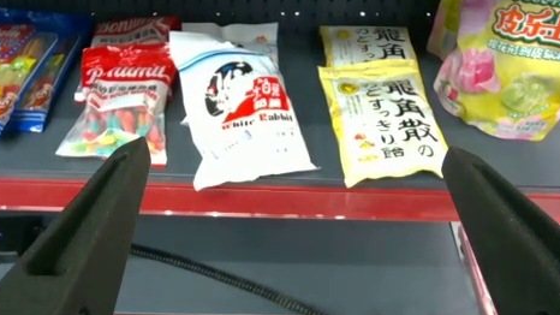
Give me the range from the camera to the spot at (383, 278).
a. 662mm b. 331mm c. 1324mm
a
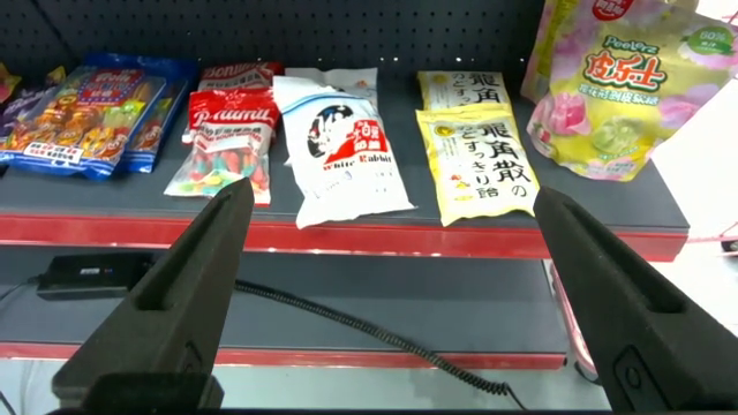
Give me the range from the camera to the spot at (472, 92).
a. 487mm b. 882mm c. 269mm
a
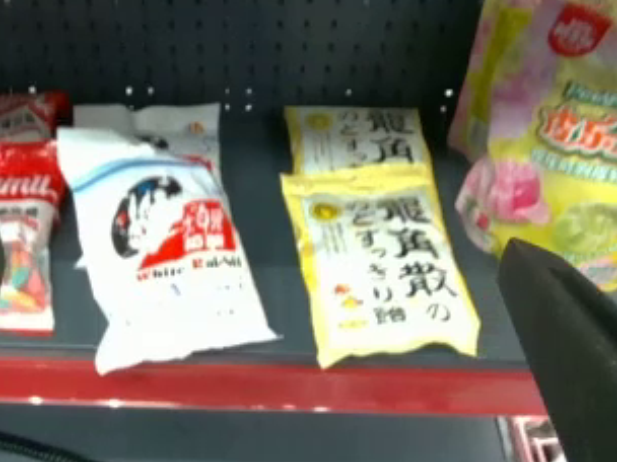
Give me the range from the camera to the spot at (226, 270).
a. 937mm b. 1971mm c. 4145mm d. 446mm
d
